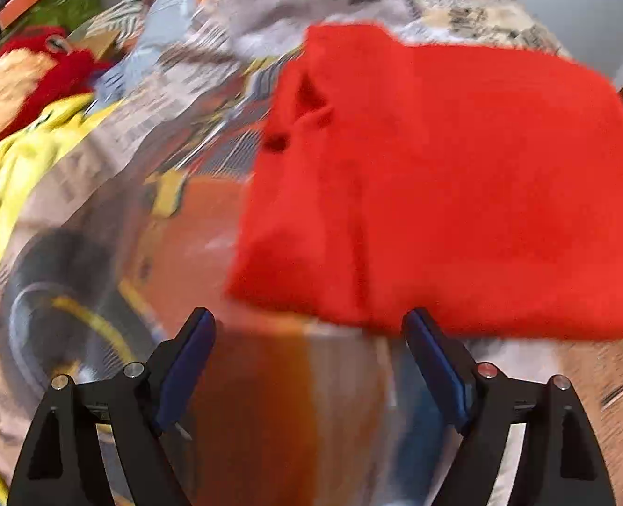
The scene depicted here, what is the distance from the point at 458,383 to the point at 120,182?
0.226m

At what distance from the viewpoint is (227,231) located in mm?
162

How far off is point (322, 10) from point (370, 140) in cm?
24.9

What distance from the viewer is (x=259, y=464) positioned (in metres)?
0.102

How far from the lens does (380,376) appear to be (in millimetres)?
122

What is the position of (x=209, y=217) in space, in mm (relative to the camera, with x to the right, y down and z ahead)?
(-61, -21, 167)

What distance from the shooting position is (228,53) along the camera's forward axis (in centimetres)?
25.6

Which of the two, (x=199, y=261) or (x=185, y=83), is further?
(x=185, y=83)

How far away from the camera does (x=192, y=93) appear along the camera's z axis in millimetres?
232

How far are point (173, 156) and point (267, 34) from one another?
0.208 m

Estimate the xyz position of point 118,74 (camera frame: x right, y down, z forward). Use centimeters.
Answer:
(-26.9, -24.3, 27.6)

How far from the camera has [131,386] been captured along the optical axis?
0.065 m

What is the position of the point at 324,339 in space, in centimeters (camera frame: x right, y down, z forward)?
(0.6, 4.0, 12.9)

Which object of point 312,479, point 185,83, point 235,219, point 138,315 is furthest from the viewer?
point 185,83

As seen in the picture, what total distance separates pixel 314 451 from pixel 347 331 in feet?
0.195

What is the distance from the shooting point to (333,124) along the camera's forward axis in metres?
0.173

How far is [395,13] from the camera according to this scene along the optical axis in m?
0.278

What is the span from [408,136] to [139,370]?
6.90 inches

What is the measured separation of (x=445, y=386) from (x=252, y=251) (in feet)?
0.322

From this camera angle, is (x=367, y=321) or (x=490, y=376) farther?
(x=367, y=321)

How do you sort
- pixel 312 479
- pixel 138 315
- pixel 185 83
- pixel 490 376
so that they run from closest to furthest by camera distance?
pixel 490 376 → pixel 312 479 → pixel 138 315 → pixel 185 83

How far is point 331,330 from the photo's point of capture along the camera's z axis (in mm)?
131

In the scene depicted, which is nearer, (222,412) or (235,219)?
(222,412)
